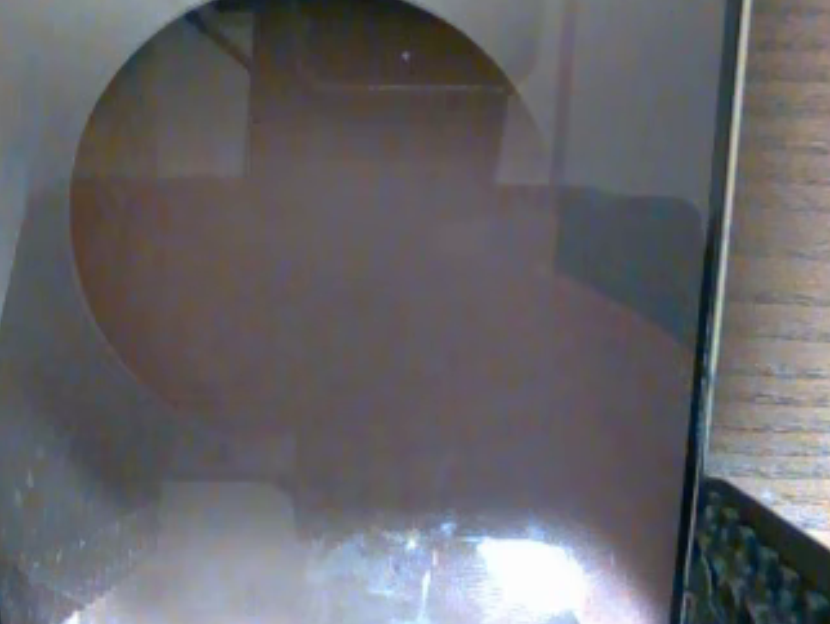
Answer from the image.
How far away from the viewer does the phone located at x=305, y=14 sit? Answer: approximately 0.074 m
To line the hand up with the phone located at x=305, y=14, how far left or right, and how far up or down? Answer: 0.003 m to the left; 0.057 m up
